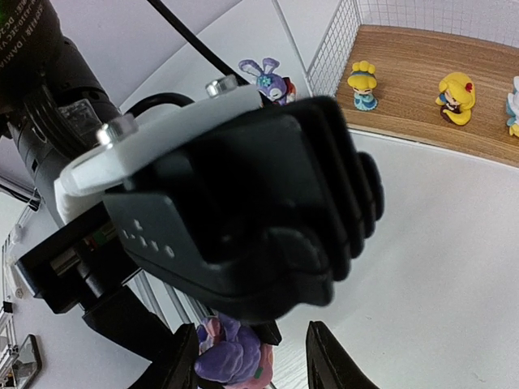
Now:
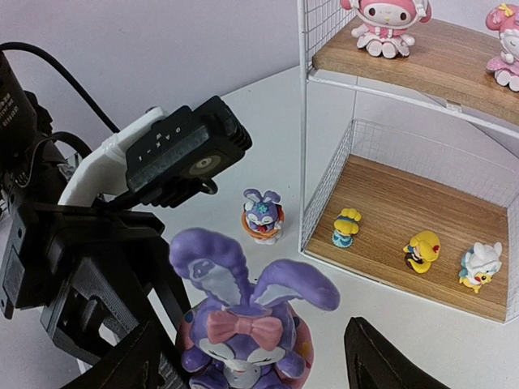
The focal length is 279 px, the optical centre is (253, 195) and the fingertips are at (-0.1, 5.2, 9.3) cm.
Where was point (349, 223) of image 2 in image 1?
[364, 76]
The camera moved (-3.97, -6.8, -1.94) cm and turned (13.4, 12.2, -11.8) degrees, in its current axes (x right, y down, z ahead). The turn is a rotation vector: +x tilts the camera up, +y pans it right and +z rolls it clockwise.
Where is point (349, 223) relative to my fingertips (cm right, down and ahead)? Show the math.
Same point in image 1: (364, 76)
Lens distortion: too large to triangulate
Estimated depth ≈ 30.0 cm
Right of the camera ≈ 10.8 cm
Down from the camera ≈ 3.2 cm
From the fingertips = (right, down, depth) - fingertips = (10.8, 3.2, 30.0) - (-0.1, 5.2, 9.3) = (10.9, -2.0, 20.7) cm
Between the fingers? no
